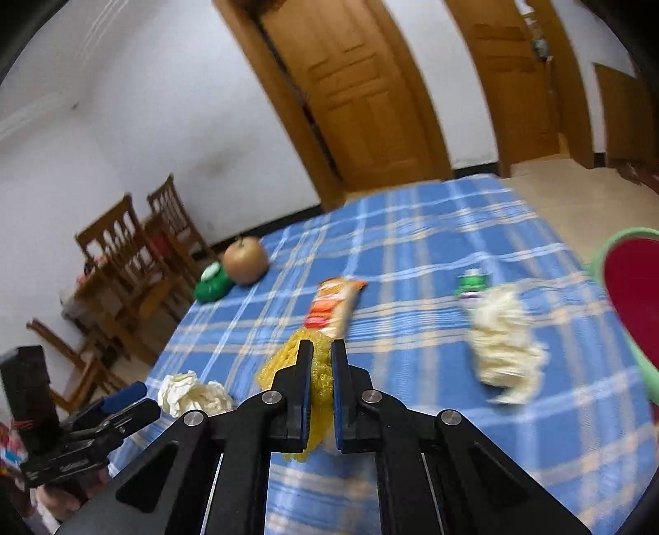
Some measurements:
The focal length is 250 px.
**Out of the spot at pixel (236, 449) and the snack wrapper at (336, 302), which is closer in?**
spot at pixel (236, 449)

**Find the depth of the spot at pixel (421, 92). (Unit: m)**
1.140

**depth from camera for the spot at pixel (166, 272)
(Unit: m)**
1.235

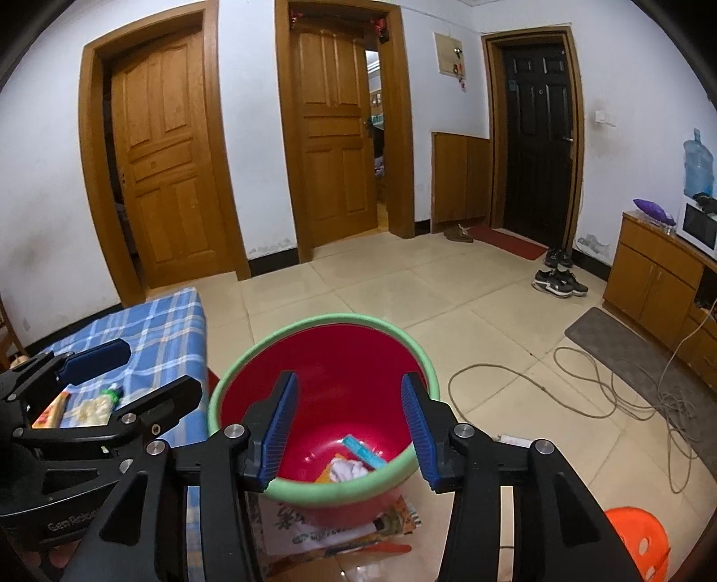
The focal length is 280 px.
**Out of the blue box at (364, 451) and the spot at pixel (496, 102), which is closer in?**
blue box at (364, 451)

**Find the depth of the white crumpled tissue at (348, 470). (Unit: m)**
0.352

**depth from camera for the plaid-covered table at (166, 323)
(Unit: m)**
0.365

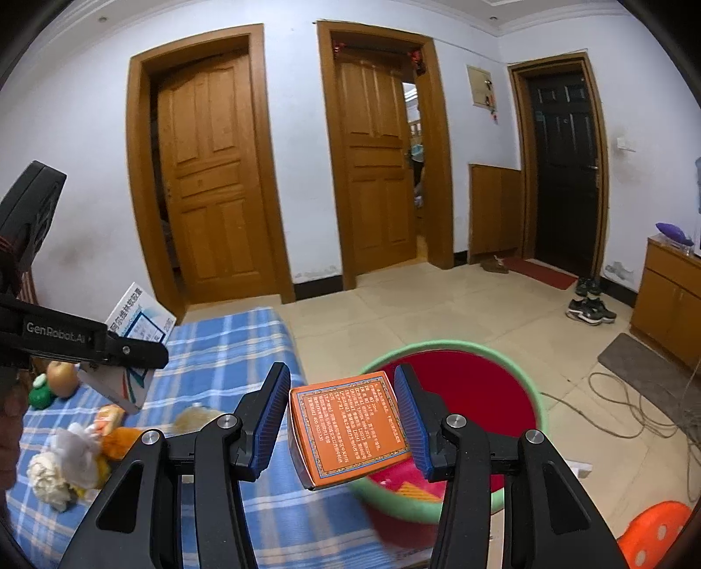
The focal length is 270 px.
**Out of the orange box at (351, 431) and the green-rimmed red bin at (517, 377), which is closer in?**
orange box

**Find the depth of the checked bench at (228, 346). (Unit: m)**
0.371

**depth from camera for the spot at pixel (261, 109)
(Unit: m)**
1.307

